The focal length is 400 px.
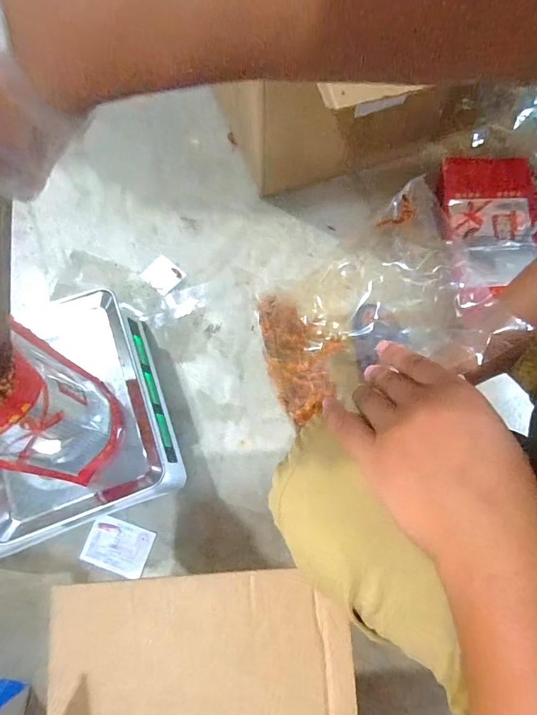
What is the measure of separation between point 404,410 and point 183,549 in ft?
1.676

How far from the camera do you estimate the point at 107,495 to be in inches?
21.78

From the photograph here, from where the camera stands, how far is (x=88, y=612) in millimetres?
375

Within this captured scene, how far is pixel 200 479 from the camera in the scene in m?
0.646

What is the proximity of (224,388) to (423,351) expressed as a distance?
13.19 inches

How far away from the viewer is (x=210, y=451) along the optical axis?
664mm

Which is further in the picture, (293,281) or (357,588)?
(293,281)

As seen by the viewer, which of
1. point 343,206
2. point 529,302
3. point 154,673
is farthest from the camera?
point 343,206

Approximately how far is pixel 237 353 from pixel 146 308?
7.69 inches

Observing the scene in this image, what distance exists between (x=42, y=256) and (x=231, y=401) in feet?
1.549

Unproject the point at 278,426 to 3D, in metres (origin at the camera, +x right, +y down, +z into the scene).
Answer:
(0.017, 0.119, 0.678)

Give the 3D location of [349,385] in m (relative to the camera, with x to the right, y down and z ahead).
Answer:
(0.139, 0.049, 0.679)

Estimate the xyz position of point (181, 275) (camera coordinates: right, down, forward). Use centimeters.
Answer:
(-16.9, -15.9, 77.3)

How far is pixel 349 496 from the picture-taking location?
0.236 m

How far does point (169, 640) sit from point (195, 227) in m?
0.686

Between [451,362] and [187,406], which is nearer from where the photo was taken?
[451,362]

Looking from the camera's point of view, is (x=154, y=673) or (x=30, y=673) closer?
(x=154, y=673)

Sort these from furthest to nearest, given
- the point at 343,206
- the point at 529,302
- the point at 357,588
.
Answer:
the point at 343,206
the point at 529,302
the point at 357,588

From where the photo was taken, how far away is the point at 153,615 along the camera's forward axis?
0.382 metres

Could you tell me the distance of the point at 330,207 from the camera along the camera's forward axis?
80.4 cm

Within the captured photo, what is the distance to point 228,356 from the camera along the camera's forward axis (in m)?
0.716

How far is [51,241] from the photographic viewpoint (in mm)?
786

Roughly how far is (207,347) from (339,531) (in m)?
0.523
